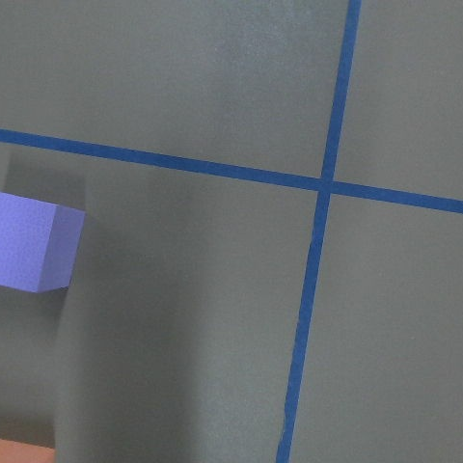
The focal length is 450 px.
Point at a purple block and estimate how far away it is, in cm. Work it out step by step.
Location: (17, 241)
Endpoints: (7, 285), (27, 199)
Apparent size = √((27 − 7)² + (285 − 199)²) = 88 px
Actual size ≈ 5.9 cm
Depth = focal length × actual size / apparent size = 450 × 5.9 / 88 = 30.2 cm
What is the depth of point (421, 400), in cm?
34.7
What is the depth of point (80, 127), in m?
0.356
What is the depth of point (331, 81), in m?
0.354
